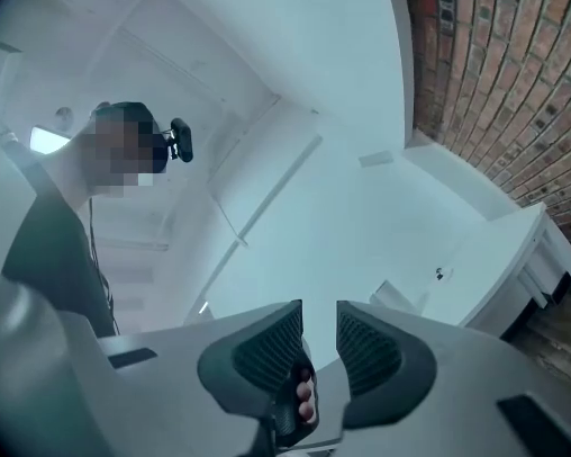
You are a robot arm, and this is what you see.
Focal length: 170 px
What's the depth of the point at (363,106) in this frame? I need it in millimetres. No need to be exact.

about 717 millimeters

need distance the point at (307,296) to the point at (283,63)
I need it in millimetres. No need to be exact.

about 1608 millimeters

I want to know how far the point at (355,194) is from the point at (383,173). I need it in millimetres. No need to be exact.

about 231 millimeters

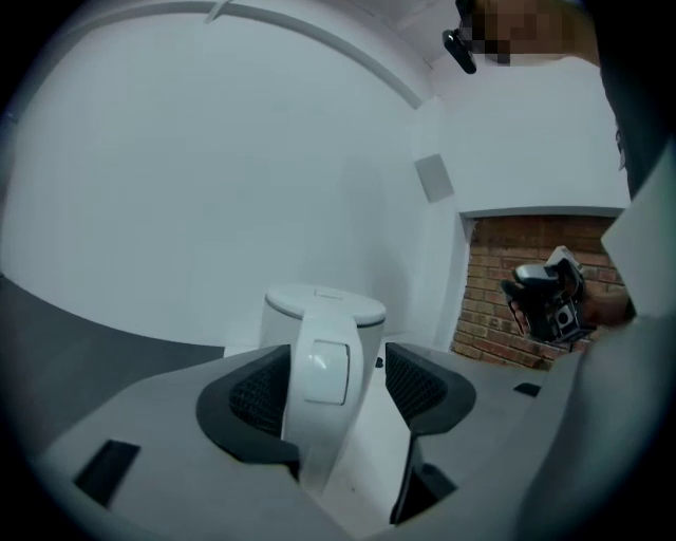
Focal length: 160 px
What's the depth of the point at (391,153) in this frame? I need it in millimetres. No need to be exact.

about 550 millimeters

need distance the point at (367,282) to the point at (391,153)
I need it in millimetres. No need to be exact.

about 535 millimeters

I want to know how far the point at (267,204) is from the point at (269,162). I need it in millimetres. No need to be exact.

about 115 millimeters

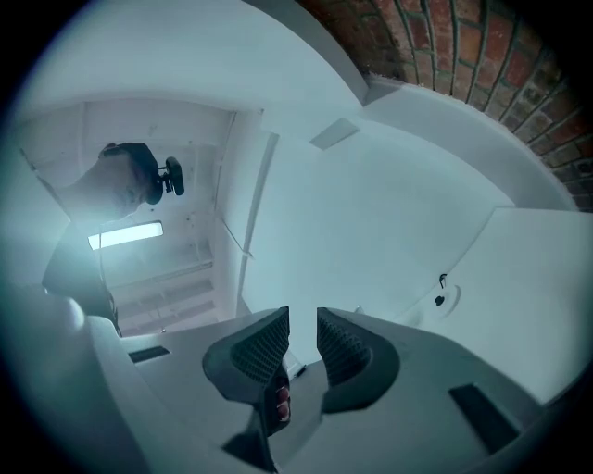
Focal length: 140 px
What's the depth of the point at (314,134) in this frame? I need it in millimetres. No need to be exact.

about 544 millimeters

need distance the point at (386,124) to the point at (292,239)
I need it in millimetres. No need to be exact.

about 798 millimeters

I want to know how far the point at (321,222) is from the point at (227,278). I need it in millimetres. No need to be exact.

about 1878 millimeters

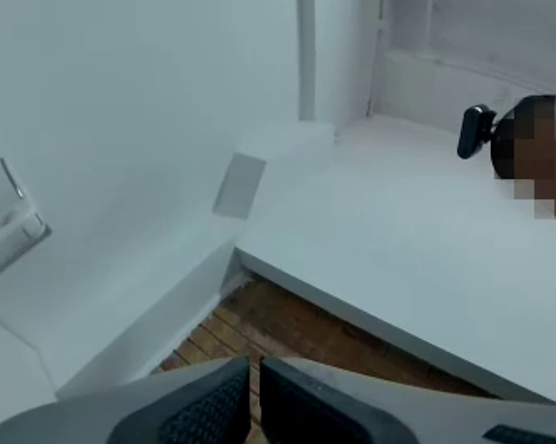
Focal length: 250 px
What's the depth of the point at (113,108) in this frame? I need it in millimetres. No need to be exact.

about 445 millimeters

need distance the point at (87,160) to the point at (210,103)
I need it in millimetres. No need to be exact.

about 367 millimeters

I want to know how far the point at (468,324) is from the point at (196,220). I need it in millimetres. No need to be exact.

about 823 millimeters

